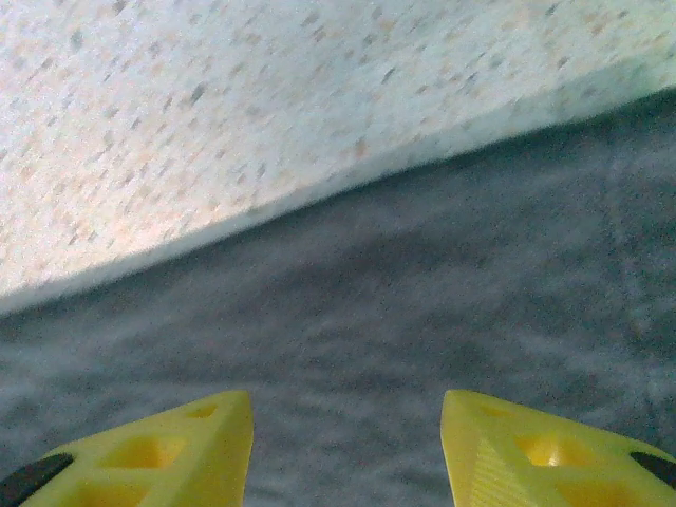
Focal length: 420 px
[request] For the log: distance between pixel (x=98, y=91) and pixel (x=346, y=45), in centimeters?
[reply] 8.9 cm
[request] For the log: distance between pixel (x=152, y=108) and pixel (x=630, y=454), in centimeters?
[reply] 15.9 cm
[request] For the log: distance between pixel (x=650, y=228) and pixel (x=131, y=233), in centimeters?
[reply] 18.0 cm
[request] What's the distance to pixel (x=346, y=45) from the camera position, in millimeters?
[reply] 131 mm
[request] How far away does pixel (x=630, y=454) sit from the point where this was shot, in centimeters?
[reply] 6.2 cm
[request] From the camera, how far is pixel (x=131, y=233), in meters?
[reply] 0.155 m
